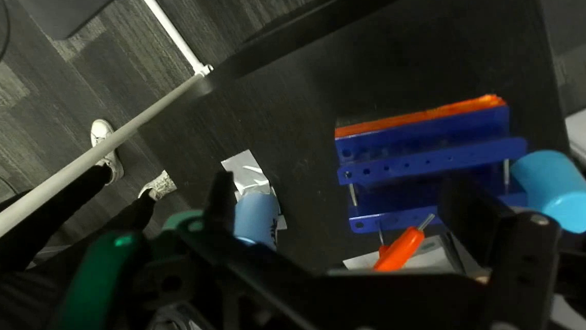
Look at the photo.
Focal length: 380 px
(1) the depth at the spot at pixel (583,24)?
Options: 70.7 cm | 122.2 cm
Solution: 122.2 cm
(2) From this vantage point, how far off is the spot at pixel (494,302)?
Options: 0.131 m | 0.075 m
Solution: 0.075 m
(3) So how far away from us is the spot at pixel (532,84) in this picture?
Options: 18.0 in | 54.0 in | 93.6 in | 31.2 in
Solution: 18.0 in
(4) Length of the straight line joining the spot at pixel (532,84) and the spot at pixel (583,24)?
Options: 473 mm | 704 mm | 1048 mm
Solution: 1048 mm
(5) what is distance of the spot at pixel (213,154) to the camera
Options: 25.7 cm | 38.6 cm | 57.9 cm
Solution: 57.9 cm
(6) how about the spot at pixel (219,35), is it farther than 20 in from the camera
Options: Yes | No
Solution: Yes
